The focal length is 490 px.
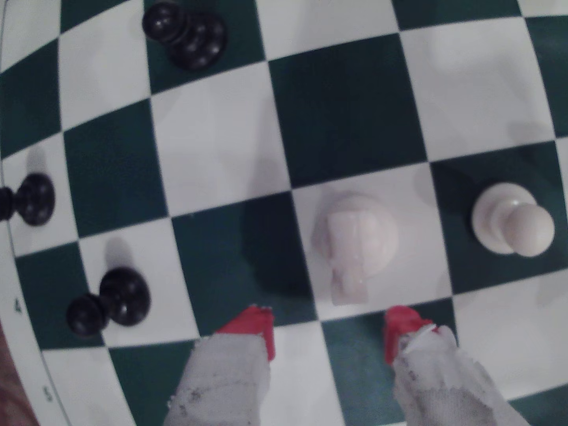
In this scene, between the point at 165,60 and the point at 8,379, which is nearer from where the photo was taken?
the point at 165,60

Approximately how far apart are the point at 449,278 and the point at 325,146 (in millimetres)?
48

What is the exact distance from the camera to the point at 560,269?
11.6cm

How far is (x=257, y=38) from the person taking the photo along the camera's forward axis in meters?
0.128

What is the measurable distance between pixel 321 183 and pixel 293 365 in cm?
5.2

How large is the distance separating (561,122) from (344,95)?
6.1 cm

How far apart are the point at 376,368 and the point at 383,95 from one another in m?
0.074

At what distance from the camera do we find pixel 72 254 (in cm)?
14.5

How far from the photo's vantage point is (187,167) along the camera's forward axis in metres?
0.135

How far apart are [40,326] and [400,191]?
0.133 meters

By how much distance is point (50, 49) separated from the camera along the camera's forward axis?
0.468ft

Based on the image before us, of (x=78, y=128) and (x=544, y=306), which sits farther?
(x=78, y=128)

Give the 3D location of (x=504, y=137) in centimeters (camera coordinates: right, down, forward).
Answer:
(5.7, -2.0, 11.7)

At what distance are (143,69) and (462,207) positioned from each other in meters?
0.100

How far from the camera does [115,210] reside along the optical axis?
14.0 cm

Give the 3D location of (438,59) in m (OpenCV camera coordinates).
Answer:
(0.040, -0.041, 0.119)

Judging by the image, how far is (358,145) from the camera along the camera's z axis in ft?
0.410

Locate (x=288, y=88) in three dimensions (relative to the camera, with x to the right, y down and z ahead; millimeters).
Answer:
(1, -33, 127)

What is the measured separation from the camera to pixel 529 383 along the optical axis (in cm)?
12.0

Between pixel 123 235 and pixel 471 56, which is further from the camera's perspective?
pixel 123 235

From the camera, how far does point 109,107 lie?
139 millimetres
